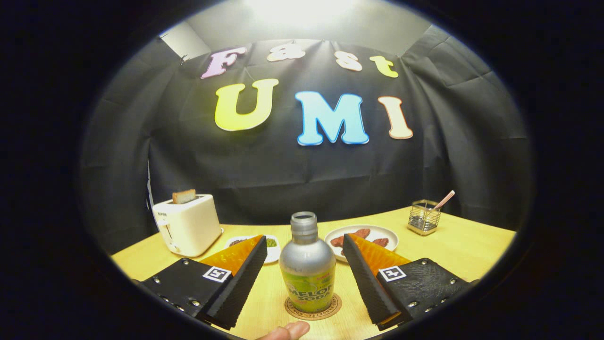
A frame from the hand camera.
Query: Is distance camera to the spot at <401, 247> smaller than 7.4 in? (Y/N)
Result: N
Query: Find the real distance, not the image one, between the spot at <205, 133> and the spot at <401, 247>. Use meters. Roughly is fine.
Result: 0.81 m
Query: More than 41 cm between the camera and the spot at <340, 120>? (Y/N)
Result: Y
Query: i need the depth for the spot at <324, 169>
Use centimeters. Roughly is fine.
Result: 60 cm
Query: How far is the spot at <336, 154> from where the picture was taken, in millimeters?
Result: 604 mm
